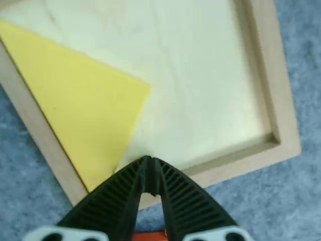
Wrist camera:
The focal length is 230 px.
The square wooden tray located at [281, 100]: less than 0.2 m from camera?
yes
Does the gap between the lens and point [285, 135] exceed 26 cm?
no
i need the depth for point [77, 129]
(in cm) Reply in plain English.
Measured from the camera, point [77, 129] is 10.5 cm away.
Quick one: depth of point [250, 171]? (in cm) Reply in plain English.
Point [250, 171] is at a depth of 11.8 cm.
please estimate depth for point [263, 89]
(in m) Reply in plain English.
Along the camera's viewing axis, point [263, 89] is 0.109 m out.
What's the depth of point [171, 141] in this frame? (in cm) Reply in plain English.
From the viewpoint of this photo, point [171, 141] is 11.5 cm away.
